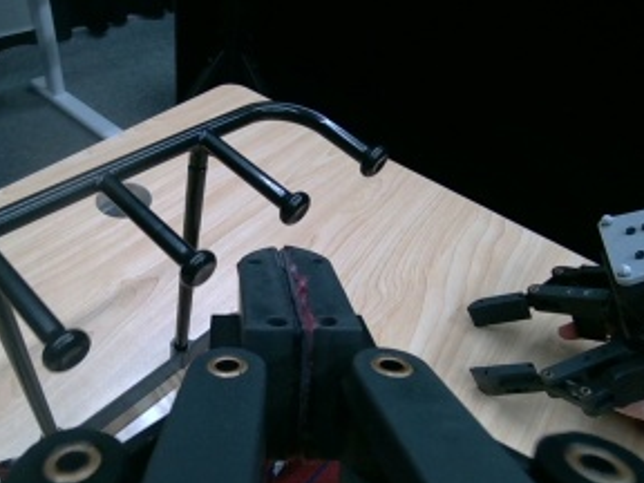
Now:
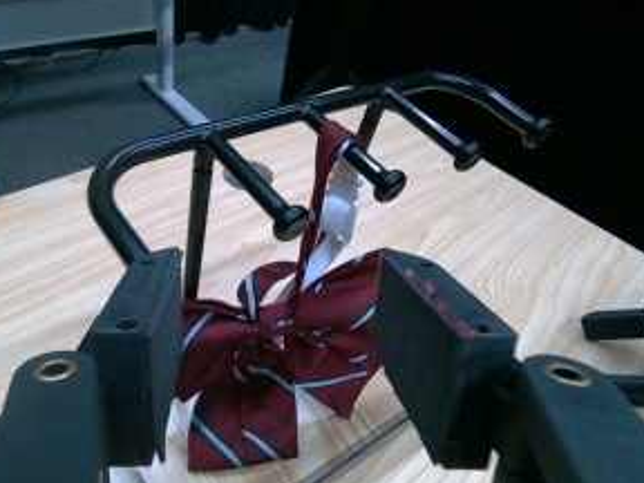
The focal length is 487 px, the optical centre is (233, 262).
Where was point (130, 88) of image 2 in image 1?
[18, 94]
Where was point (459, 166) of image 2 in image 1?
[286, 218]
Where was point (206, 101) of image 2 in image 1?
[103, 100]
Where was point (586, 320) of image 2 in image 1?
[472, 309]
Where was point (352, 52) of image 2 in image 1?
[241, 37]
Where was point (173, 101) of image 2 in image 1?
[66, 104]
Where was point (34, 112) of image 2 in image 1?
out of view
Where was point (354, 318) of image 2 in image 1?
hidden
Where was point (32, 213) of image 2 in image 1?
out of view
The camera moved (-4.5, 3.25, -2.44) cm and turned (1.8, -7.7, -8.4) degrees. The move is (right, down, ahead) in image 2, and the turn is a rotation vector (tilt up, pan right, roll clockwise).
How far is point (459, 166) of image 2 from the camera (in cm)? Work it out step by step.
Same point in image 1: (286, 218)
Lens distortion: small
Without the rotation = (286, 218) rotated by (-1.8, 7.7, 8.4) degrees = (358, 246)
Parallax in x = 358 - 459 = -101 px
Pixels from centre = 358 - 233 = 125 px
Depth = (focal length * move right - pixels from centre * move ahead) / parallax = (487 * (-4.5) - 125 * (-2.44)) / (-101) = (-2191.5 - (-305)) / (-101) = -1886.5 / (-101) = 18.7 cm
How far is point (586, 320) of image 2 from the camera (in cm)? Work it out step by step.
Same point in image 1: (472, 309)
Lens distortion: small
Without the rotation = (472, 309) rotated by (-1.8, 7.7, 8.4) degrees = (549, 371)
Parallax in y = 371 - 320 = 51 px
Pixels from centre = 371 - 262 = 109 px
Depth = (focal length * move down - pixels from centre * move ahead) / parallax = (487 * 3.25 - 109 * (-2.44)) / 51 = (1582.75 - (-265.96)) / 51 = 1848.71 / 51 = 36.2 cm
